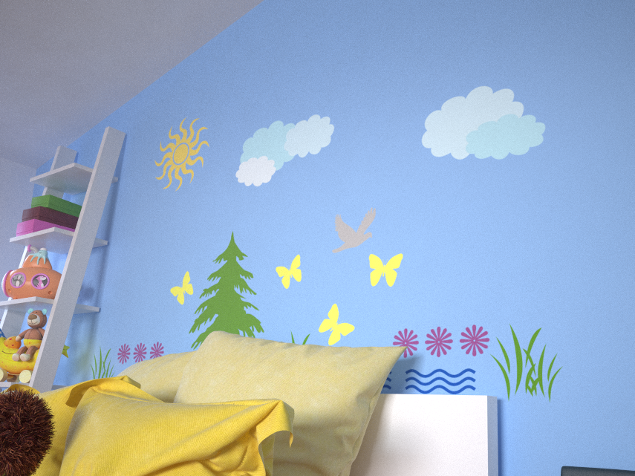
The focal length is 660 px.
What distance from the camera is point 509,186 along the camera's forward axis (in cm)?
160

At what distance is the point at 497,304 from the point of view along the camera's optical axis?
1.54m

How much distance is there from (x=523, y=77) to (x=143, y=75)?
1625mm

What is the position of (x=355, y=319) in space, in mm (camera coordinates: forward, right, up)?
(1799, 104, -225)

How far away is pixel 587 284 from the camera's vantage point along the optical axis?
1418mm

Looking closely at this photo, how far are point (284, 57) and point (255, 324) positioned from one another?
91 centimetres

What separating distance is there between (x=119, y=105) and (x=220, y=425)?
2026mm

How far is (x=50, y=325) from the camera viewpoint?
240 cm

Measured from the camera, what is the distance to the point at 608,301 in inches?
54.4

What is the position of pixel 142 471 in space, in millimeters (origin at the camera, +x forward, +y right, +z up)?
(1143, -304, -406)

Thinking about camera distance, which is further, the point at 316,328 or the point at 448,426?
the point at 316,328

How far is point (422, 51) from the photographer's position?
73.6 inches

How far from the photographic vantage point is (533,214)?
1538mm

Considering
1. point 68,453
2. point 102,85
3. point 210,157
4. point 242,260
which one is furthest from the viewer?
point 102,85

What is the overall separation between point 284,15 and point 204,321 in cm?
109

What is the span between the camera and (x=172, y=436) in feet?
3.90

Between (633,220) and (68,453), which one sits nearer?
(68,453)

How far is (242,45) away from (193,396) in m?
1.37

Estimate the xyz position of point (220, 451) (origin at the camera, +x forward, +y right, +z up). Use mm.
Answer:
(1171, -173, -382)

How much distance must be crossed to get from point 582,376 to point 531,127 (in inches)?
23.9

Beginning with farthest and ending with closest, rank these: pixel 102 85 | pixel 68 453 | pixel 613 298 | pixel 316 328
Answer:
pixel 102 85
pixel 316 328
pixel 613 298
pixel 68 453

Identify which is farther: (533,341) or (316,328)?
(316,328)

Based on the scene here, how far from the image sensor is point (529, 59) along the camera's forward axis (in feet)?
5.39
